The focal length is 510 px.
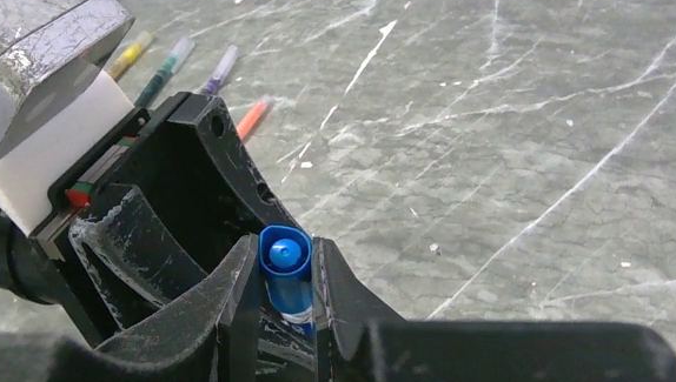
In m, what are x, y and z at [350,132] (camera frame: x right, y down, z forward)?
(0.008, -0.043, 0.374)

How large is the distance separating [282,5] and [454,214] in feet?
0.995

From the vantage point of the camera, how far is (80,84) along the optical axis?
142 millimetres

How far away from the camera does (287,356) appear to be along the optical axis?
179mm

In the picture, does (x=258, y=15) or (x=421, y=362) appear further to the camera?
(x=258, y=15)

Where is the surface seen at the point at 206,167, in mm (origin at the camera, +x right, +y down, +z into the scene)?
(-46, -8, 177)

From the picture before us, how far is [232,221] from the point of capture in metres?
0.189

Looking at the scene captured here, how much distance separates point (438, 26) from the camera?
0.435m

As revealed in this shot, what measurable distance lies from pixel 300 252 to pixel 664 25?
14.93 inches

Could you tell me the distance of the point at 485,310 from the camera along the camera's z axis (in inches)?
10.75

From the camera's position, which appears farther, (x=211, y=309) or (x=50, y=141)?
(x=50, y=141)

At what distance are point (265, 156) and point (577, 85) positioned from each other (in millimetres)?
226

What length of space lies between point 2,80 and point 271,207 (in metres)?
0.101

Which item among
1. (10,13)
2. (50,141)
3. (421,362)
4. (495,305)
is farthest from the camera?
(495,305)

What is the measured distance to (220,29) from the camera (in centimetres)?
49.6

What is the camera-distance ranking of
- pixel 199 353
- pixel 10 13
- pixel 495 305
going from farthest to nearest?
pixel 495 305
pixel 10 13
pixel 199 353

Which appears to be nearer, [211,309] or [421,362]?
[421,362]

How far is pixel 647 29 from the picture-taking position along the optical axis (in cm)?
38.7

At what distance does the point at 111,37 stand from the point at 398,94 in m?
0.283

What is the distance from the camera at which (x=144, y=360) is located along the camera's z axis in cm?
4.1

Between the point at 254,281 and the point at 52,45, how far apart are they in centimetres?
7.3

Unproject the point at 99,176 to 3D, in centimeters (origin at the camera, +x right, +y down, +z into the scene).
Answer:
(-7.3, -0.4, 15.3)

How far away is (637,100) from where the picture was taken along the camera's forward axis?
34.6cm
